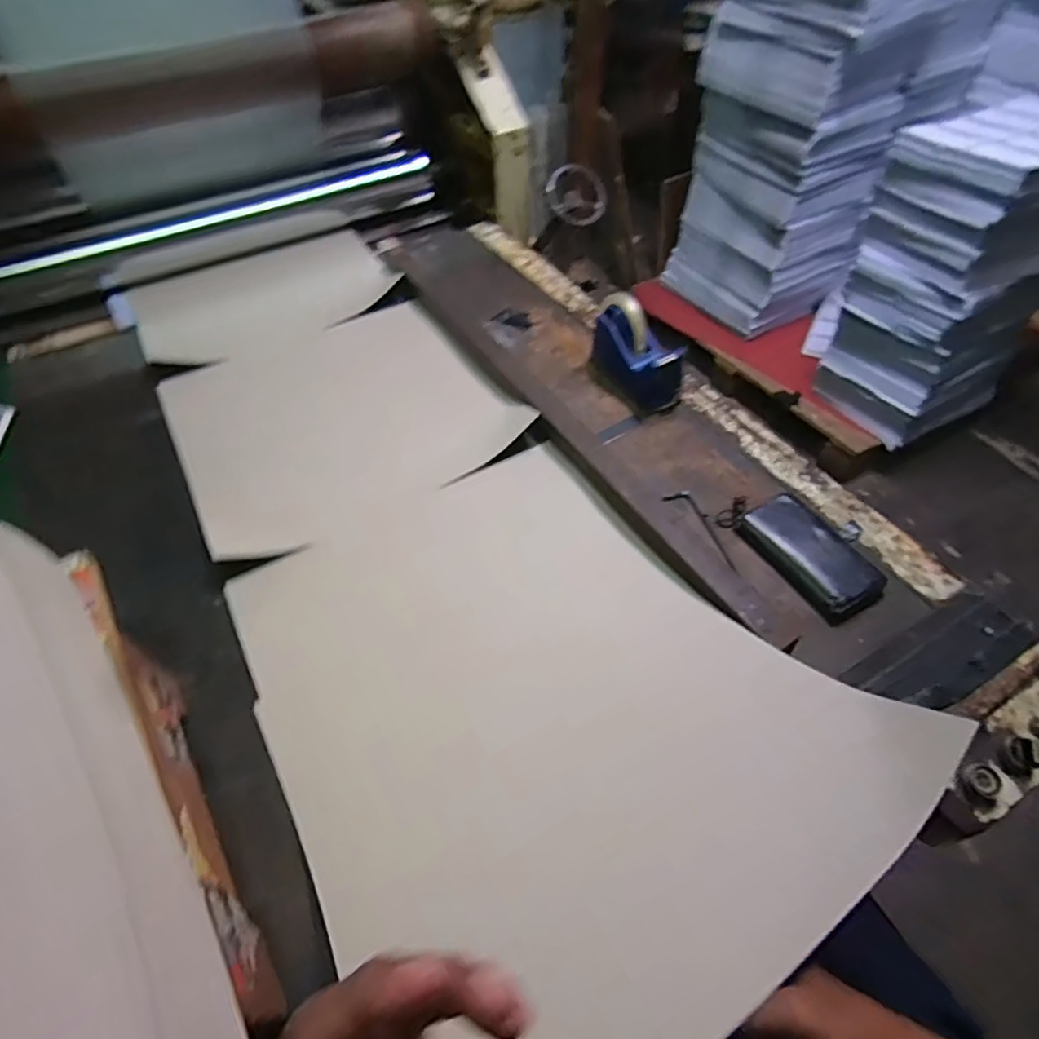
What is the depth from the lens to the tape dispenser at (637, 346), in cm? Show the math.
Opposite edges: (597, 316), (678, 401)
True size across the line of sight ≈ 17.0 cm
Apparent size = √((678 − 597)² + (401 − 316)²) = 117 px
Focal length ≈ 610 px
Depth = focal length × true size ÷ apparent size = 610 × 17.0 ÷ 117 = 88.6 cm
